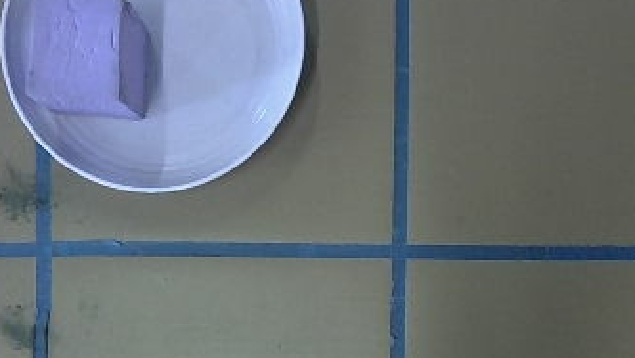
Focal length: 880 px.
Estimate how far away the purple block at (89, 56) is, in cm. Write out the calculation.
Real span ≈ 7.2 cm
Endpoints: (30, 54), (146, 58)
Span in the image = √((146 - 30)² + (58 - 54)²) = 116 px
Depth = focal length × real span / span in the image = 880 × 7.2 / 116 = 54.6 cm
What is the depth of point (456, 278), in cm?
59.2
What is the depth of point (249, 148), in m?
0.57
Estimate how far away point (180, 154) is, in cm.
59.2
